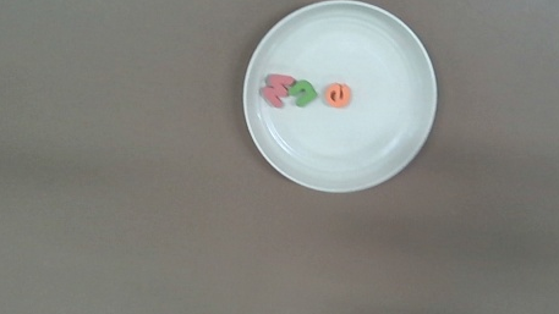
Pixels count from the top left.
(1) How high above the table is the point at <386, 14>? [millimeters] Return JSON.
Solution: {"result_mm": 24}
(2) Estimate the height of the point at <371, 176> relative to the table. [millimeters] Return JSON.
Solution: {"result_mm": 16}
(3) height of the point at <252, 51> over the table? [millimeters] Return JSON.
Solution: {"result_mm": 0}
